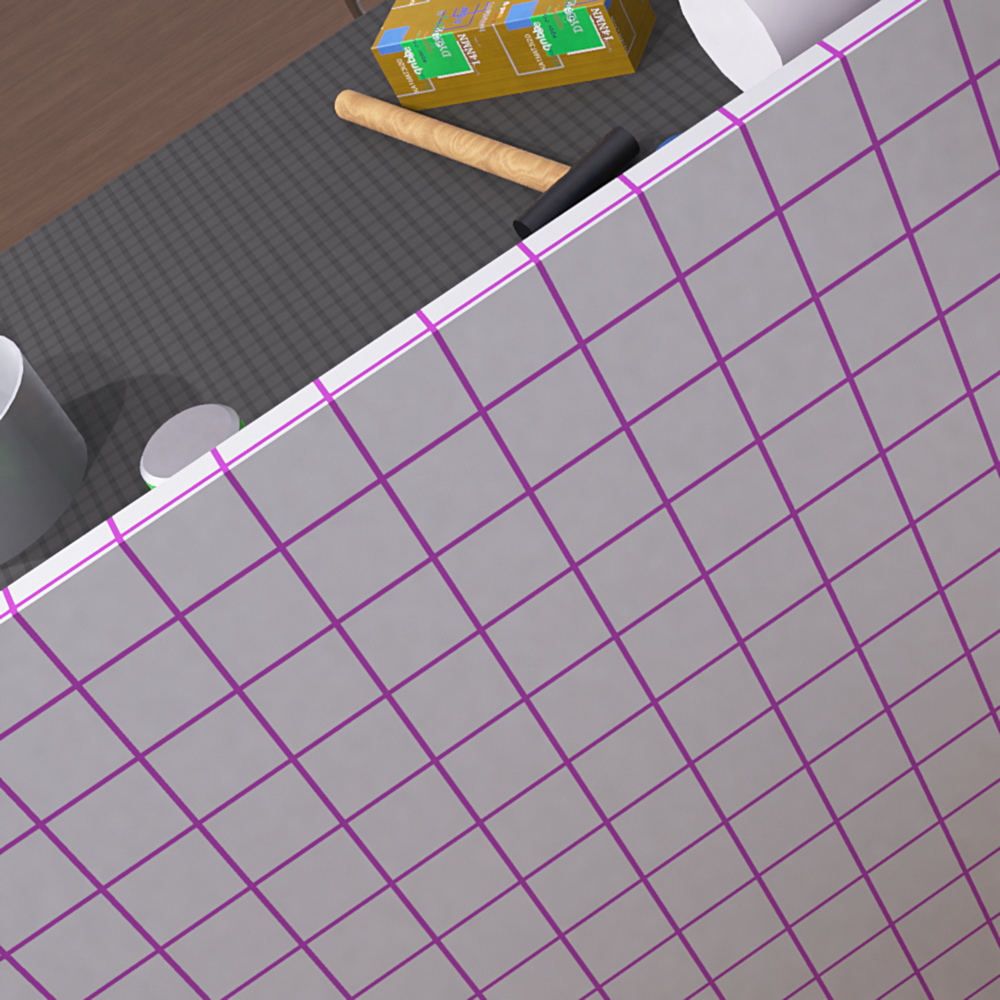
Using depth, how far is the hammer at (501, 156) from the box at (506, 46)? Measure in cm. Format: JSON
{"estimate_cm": 12}
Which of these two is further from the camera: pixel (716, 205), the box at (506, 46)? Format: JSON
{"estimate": "box at (506, 46)"}
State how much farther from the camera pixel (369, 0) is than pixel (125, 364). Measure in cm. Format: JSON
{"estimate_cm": 212}
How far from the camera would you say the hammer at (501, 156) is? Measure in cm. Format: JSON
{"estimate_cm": 164}
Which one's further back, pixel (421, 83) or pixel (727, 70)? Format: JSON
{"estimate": "pixel (421, 83)"}
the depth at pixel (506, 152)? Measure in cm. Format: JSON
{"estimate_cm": 164}
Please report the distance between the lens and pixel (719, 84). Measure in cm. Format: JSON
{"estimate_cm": 163}
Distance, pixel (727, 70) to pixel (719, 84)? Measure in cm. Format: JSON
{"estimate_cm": 25}
